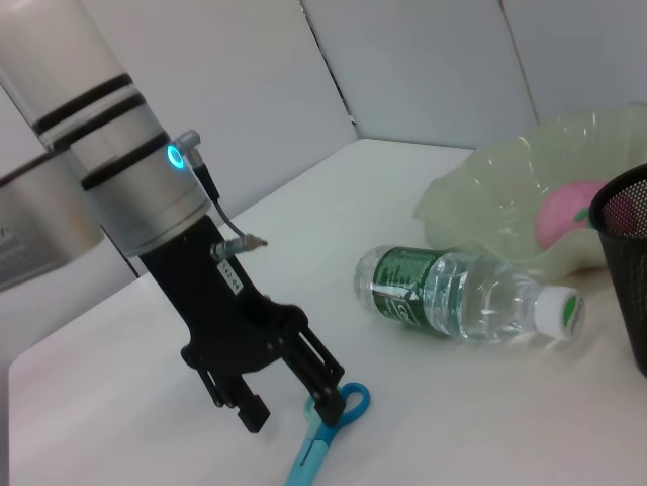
Input: How far from the camera would you say the bottle is? Tell me briefly.
Output: About 41.6 cm.
Input: Can you estimate how wide the bottle actually is? Tell me briefly.
Output: Close to 6.1 cm.
